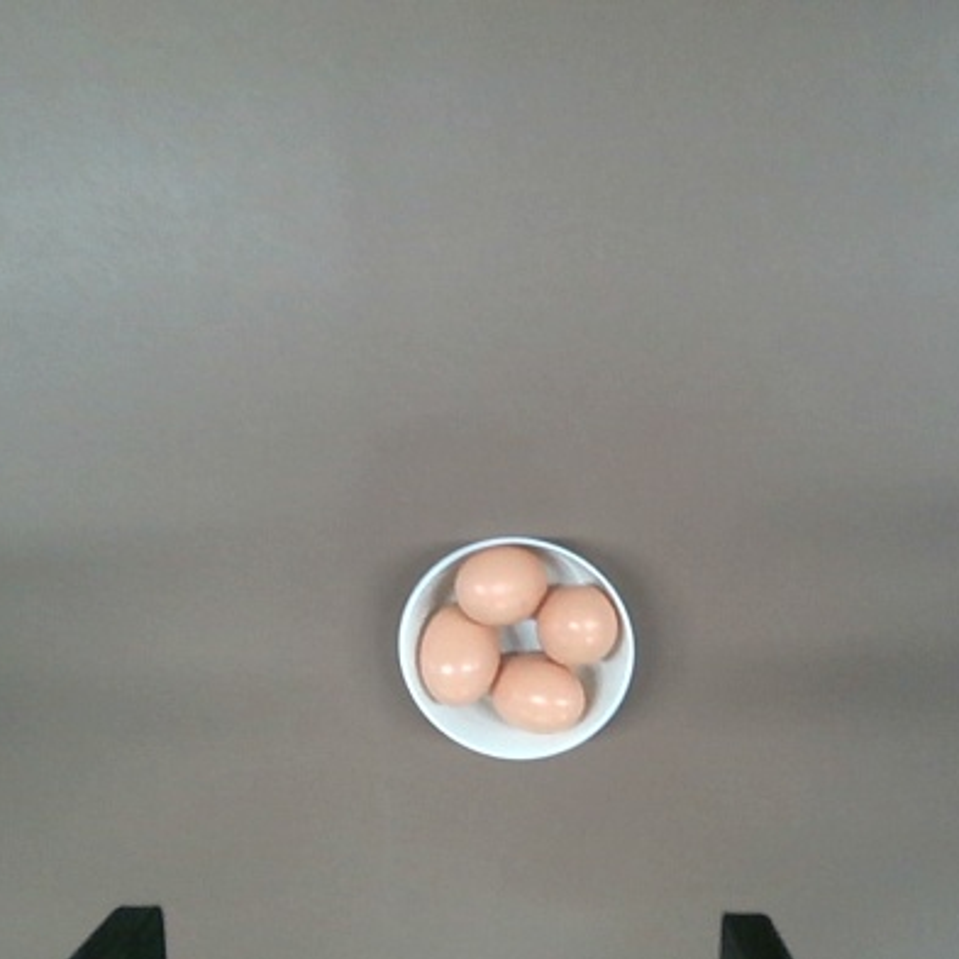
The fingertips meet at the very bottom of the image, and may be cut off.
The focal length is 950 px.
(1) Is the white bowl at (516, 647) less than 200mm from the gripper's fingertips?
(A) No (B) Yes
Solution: A
